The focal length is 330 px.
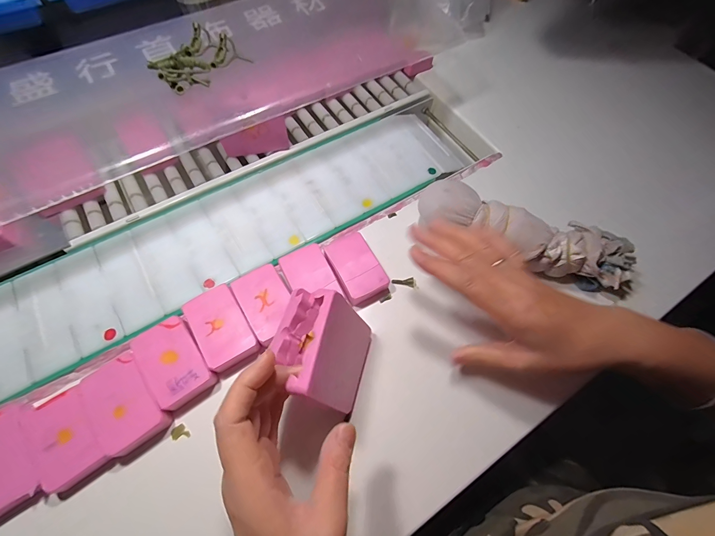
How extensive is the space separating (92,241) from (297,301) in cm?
26.2

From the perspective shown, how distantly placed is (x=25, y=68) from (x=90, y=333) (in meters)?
0.258

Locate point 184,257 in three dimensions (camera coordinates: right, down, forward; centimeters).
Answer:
(-17.8, -1.0, 33.8)

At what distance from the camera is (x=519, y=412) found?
0.295 meters

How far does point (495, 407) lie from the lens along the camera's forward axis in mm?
295

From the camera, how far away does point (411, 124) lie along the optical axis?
44.5 centimetres

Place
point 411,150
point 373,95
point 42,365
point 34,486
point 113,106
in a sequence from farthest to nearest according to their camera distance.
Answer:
1. point 373,95
2. point 411,150
3. point 113,106
4. point 42,365
5. point 34,486

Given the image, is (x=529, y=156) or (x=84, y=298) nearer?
(x=84, y=298)

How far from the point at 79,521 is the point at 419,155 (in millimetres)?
515

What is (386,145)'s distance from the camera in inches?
16.41

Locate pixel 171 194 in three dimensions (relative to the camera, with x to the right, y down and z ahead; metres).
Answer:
(-0.219, -0.086, 0.386)

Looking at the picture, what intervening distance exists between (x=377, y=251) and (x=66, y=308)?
309 mm

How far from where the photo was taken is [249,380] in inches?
7.69

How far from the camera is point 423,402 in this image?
0.971ft

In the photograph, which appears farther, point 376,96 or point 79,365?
point 376,96

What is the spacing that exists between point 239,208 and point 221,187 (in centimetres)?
4.2

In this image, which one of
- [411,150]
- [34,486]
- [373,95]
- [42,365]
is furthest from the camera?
[373,95]

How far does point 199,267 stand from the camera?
33.4 centimetres

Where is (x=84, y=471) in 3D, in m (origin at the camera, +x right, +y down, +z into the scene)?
(-0.209, 0.156, 0.251)

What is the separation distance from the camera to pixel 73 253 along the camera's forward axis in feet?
1.124

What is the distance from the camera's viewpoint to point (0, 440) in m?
0.254

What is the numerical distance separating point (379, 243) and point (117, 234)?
11.08 inches

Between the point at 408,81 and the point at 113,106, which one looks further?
the point at 408,81
